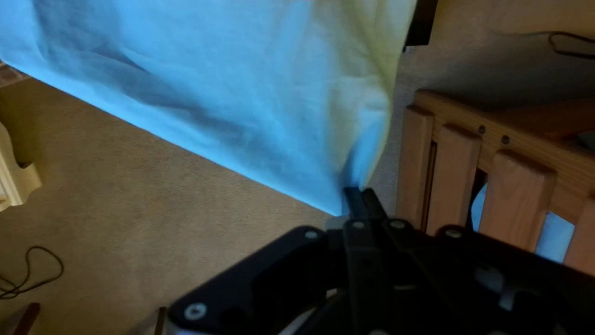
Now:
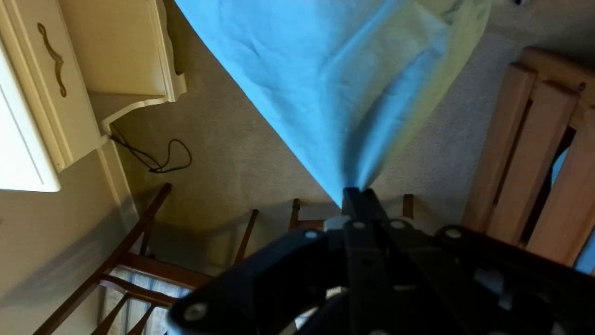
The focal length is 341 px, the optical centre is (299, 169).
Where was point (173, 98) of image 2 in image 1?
[18, 201]
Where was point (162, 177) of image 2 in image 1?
[24, 297]
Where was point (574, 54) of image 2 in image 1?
[459, 92]
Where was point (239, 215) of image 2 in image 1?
[142, 318]
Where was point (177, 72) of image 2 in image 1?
[22, 164]
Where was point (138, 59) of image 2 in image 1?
out of view
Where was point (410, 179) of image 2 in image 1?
hidden
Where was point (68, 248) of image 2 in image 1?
out of view
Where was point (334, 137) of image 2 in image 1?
moved
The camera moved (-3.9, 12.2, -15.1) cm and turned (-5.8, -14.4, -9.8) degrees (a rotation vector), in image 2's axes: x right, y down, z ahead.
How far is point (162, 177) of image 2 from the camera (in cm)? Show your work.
Match in image 1: (24, 297)
Lens distortion: small
Corrected for the turn = (24, 297) rotated by (5.8, 14.4, 9.8) degrees = (137, 210)
Parallax in y = 210 - 177 = 33 px
Pixels from centre = 210 - 169 = 41 px
Depth = (focal length * move down - pixels from centre * move ahead) / parallax = (341 * 12.2 - 41 * (-15.1)) / 33 = (4160.2 - (-619.1)) / 33 = 4779.3 / 33 = 144.8 cm
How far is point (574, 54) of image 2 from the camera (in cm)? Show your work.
Match in image 1: (459, 92)
Lens distortion: small
Corrected for the turn = (459, 92) rotated by (5.8, 14.4, 9.8) degrees = (604, 80)
Parallax in x = 604 - 574 = 30 px
Pixels from centre = 604 - 299 = 305 px
Depth = (focal length * move right - pixels from centre * move ahead) / parallax = (341 * (-3.9) - 305 * (-15.1)) / 30 = (-1329.9 - (-4605.5)) / 30 = 3275.6 / 30 = 109.2 cm
